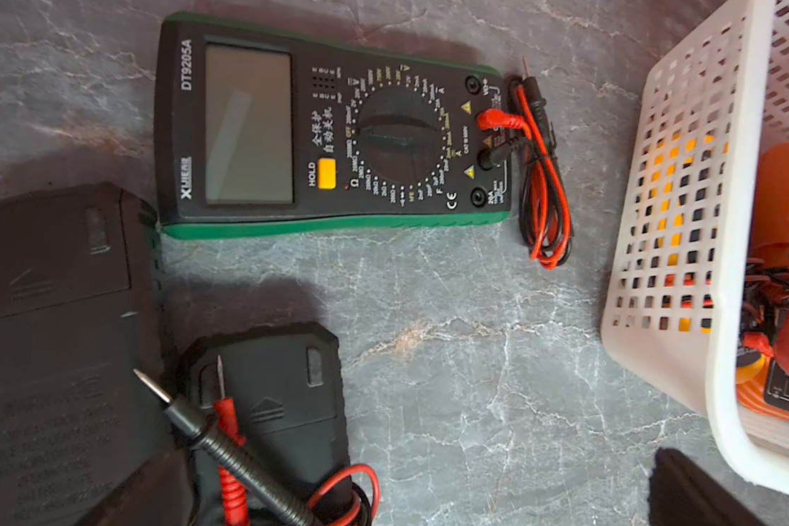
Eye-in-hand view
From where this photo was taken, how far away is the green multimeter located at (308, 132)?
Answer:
0.210m
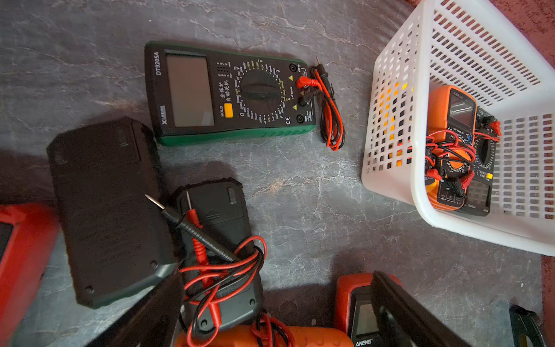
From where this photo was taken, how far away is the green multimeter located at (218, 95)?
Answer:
0.187m
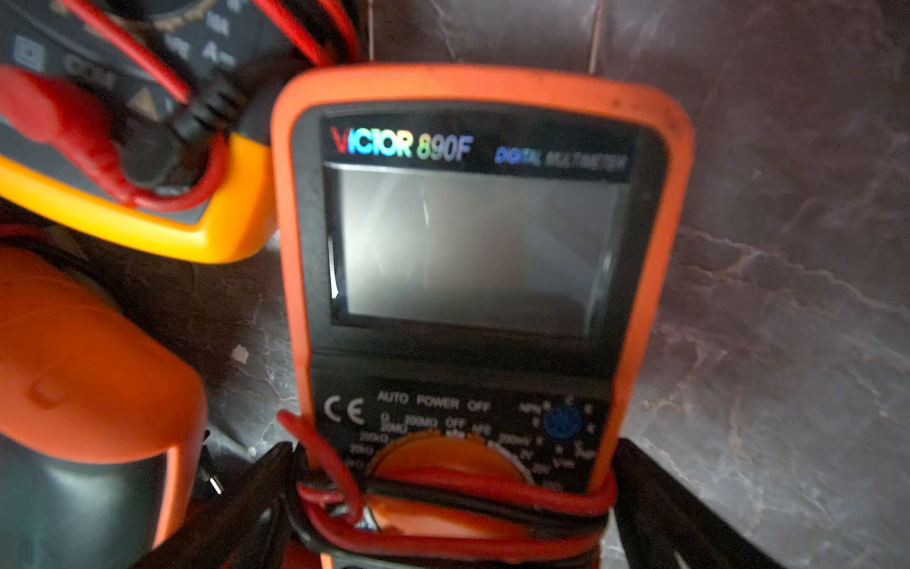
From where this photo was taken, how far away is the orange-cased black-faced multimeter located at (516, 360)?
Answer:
0.069m
